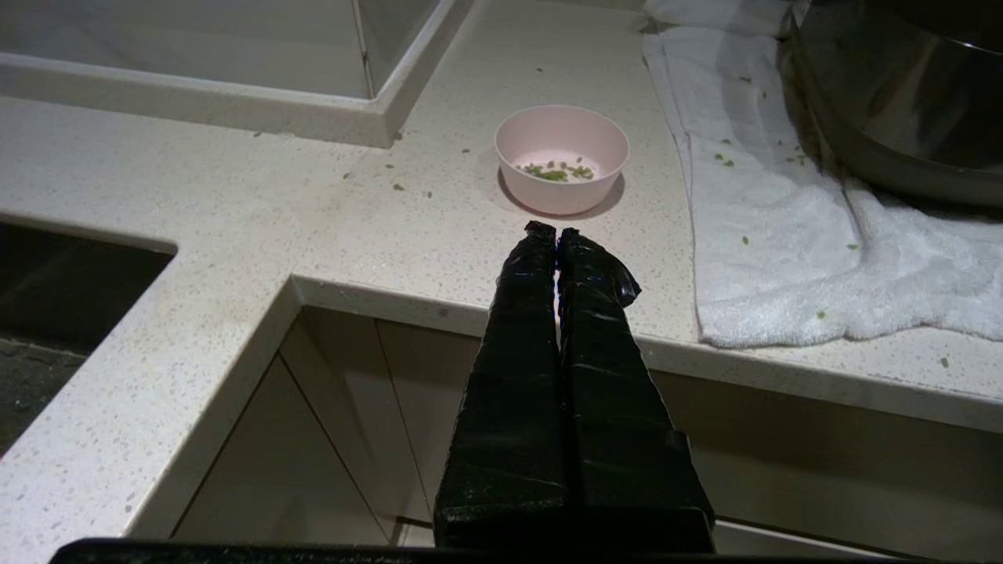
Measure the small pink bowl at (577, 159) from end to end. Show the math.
Real span ≈ 11.4 cm
Opposite edges: (501, 159), (626, 159)
Span in pixels = 626 − 501 = 125 px
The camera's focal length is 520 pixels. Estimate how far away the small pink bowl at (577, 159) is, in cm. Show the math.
Distance from the camera = focal length × real span / span in pixels = 520 × 11.4 / 125 = 47.4 cm
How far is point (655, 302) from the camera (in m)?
0.396
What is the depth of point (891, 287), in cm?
39.6
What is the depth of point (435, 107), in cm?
56.4
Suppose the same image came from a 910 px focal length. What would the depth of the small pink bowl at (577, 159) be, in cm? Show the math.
Distance from the camera = focal length × real span / span in pixels = 910 × 11.4 / 125 = 83.0 cm
